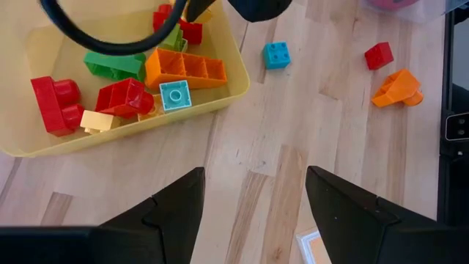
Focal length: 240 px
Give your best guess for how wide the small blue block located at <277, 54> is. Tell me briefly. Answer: 3.9 cm, roughly.
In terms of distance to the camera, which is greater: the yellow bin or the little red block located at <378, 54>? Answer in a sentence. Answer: The little red block, it's more distant.
